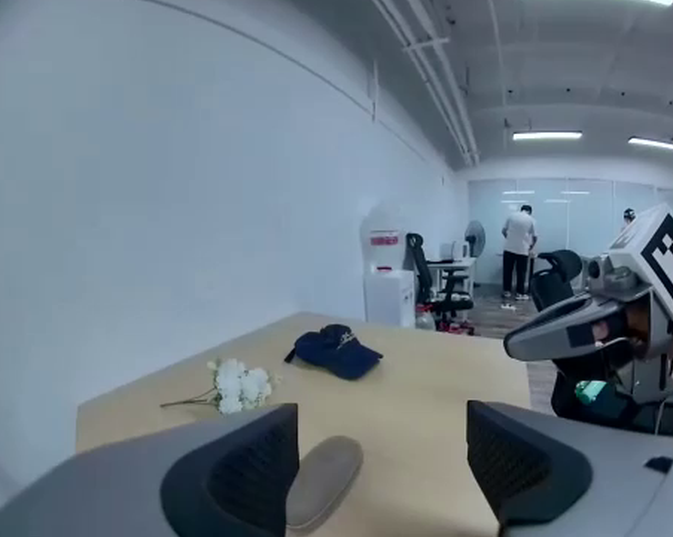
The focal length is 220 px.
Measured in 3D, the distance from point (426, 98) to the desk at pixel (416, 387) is 4.2 m.
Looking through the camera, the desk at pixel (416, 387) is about 0.5 m away.
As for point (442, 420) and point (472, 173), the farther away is point (472, 173).
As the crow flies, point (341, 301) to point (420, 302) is 1.2 m.
